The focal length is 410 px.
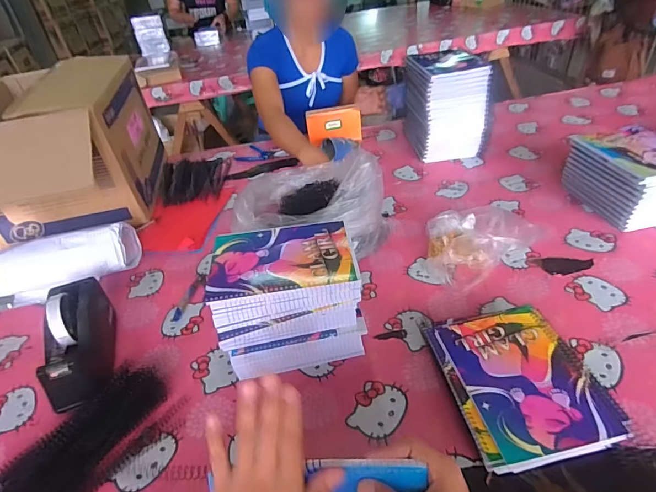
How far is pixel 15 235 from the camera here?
3.142ft

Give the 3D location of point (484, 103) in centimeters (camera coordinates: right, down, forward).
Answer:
(39.6, -36.1, 104.9)

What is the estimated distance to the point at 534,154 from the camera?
1103 millimetres

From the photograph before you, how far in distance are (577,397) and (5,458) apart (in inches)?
30.15

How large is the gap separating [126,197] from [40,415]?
0.50 meters

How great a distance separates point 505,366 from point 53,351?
65.1 centimetres

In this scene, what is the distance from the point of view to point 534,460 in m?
0.46

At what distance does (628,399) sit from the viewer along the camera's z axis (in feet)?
1.81

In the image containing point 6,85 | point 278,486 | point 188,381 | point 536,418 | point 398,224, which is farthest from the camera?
point 6,85

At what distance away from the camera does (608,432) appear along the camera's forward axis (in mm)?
469

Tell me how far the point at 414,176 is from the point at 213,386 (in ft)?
2.36

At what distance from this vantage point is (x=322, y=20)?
51.12 inches

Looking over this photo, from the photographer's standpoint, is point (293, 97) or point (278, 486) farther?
point (293, 97)

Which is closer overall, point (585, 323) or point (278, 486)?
point (278, 486)

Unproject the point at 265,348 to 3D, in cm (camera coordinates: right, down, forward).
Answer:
(-9.1, 14.9, 60.0)

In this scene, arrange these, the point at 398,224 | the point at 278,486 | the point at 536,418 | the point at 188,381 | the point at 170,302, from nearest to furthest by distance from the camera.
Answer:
the point at 278,486
the point at 536,418
the point at 188,381
the point at 170,302
the point at 398,224

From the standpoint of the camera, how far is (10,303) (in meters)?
0.86

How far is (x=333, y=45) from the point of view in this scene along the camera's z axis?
4.418ft

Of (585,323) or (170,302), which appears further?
(170,302)

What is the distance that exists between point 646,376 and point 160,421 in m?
0.69

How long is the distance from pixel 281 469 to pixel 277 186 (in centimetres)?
63.6

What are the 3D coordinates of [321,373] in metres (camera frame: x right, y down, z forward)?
(-0.010, 0.196, 0.637)

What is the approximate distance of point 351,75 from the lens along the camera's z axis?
143.6 centimetres
